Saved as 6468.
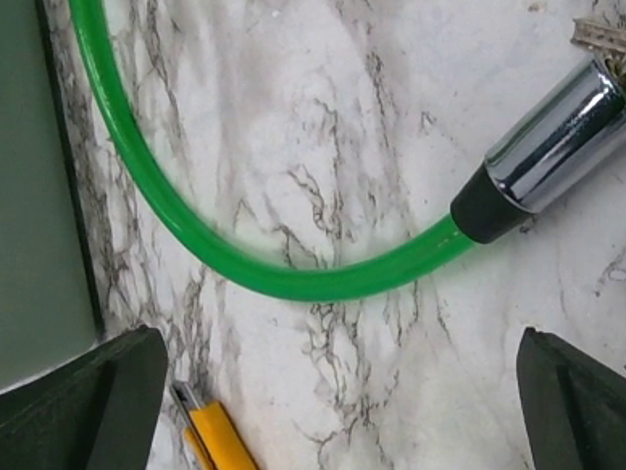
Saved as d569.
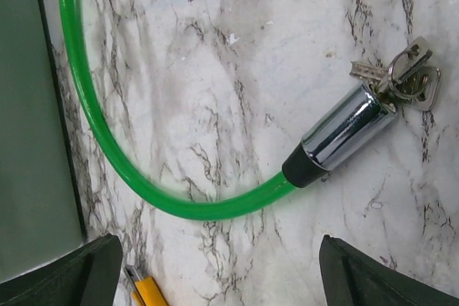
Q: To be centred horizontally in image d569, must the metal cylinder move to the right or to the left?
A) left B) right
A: A)
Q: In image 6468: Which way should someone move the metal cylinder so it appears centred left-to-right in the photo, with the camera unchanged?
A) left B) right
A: A)
